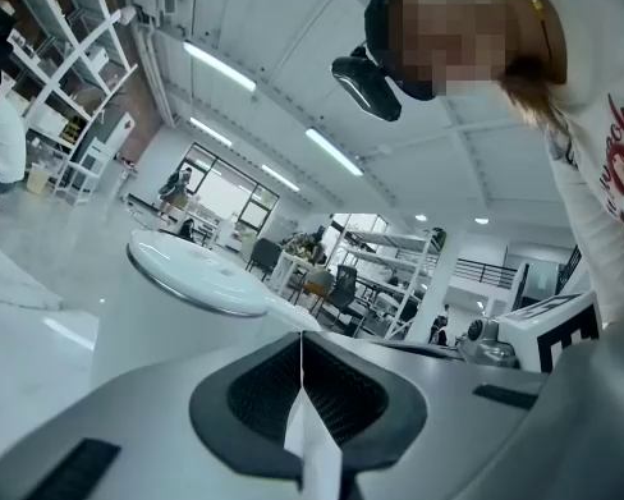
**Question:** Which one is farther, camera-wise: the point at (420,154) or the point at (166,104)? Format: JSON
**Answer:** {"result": "point at (166,104)"}

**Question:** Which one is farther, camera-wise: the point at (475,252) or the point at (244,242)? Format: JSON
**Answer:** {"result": "point at (475,252)"}

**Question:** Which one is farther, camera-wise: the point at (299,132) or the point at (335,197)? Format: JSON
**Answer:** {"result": "point at (335,197)"}

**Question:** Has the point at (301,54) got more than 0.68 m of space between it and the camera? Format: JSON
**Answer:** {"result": true}

